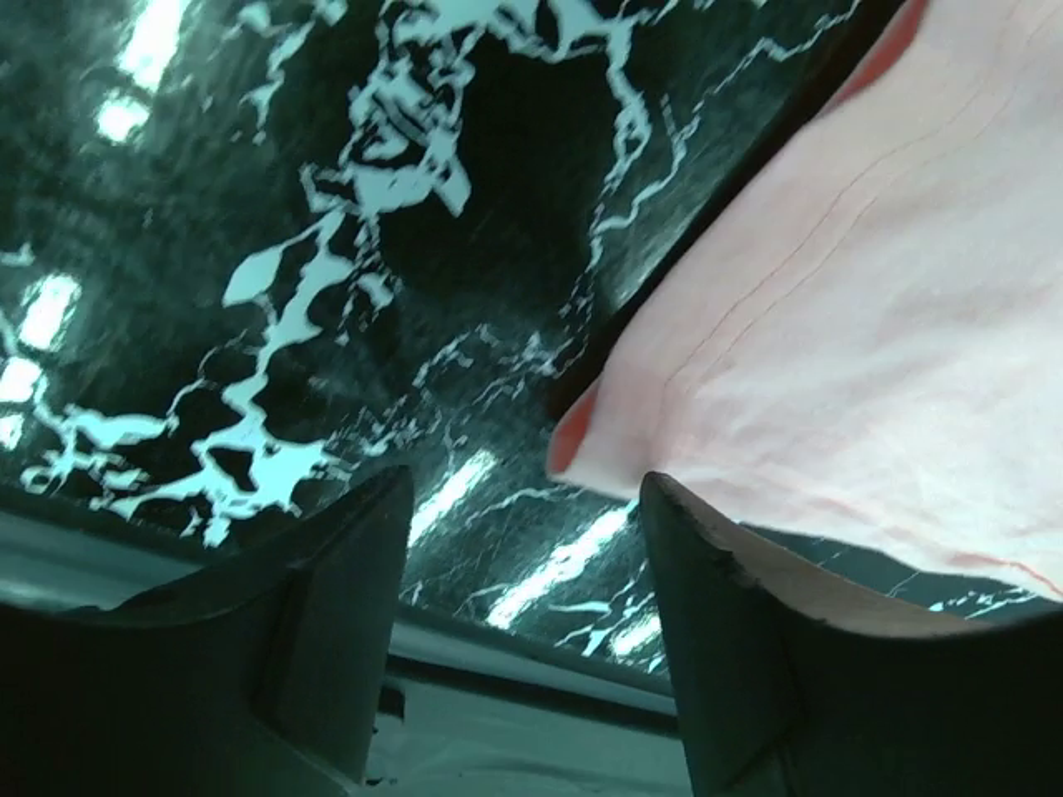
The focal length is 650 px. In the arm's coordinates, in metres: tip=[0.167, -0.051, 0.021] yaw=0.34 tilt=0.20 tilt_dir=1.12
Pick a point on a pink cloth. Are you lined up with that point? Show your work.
Pink cloth: at (842, 366)
Spot straight below the gripper: (517, 440)
Offset right in the image ≈ 0.079 m
Offset up in the image ≈ 0.018 m
Image right, in the arm's axes = (cos(yaw), sin(yaw)) = (cos(0.34), sin(0.34)) = (0.943, 0.333)
Image up, in the arm's axes = (-sin(yaw), cos(yaw)) = (-0.333, 0.943)
Move = offset right · image right + offset up · image up = 0.079 · (0.943, 0.333) + 0.018 · (-0.333, 0.943) = (0.069, 0.043) m
Goal = tip + move = (0.167, -0.051) + (0.069, 0.043) = (0.236, -0.008) m
Length of the move = √(0.069² + 0.043²) = 0.081 m
Lined up (within 0.02 m)? 0.081 ≥ 0.02, so no
